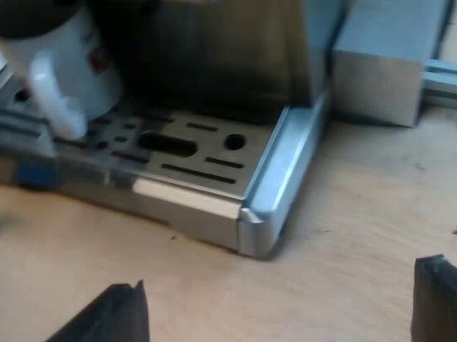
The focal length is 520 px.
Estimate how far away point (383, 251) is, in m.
0.420
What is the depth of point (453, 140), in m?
0.479
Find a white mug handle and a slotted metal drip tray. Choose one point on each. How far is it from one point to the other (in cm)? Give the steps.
White mug handle: pixel (63, 111), depth ≈ 39.2 cm
Slotted metal drip tray: pixel (198, 151), depth ≈ 42.9 cm
Difference across the image ≈ 10.1 cm
Depth difference = 42.9 - 39.2 = 3.7 cm
Distance = √(difference across the image² + depth difference²) = √(10.1² + 3.7²) = 10.8 cm
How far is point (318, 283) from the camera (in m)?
0.410
